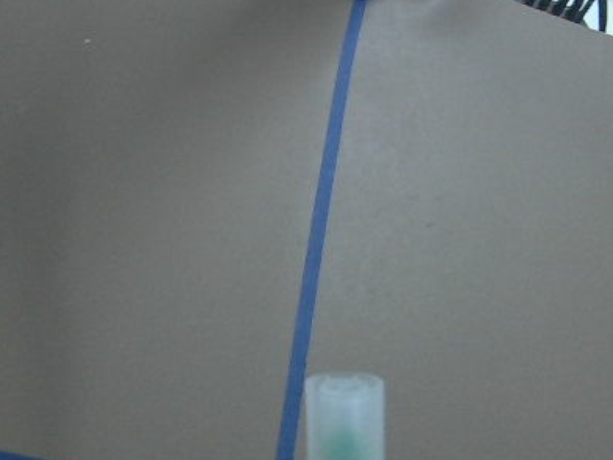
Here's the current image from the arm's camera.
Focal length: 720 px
I'm trying to figure out if the spot at (605,75) or the spot at (492,318) is closer to the camera. Which?
(A) the spot at (605,75) (B) the spot at (492,318)
(B)
Find which of the spot at (142,254) and the spot at (364,3) lies farther from the camera.
(A) the spot at (142,254) (B) the spot at (364,3)
(B)
When you look at this picture and think about how far things are from the camera, which would you say is nearer, the spot at (164,317) or the spot at (453,50)?
(A) the spot at (164,317) (B) the spot at (453,50)
(A)
distance camera the spot at (546,258)
(A) 351.4 cm (B) 95.2 cm (C) 182.9 cm (D) 49.5 cm
(D)
how far is it the spot at (492,318) to the spot at (605,75)
(A) 24.2 cm (B) 15.9 cm (C) 10.5 cm
(A)
How far would I have to move to get from the spot at (164,317) to the spot at (364,3) in a straight line?
(A) 27.5 cm (B) 6.1 cm (C) 12.9 cm (D) 2.9 cm
(A)
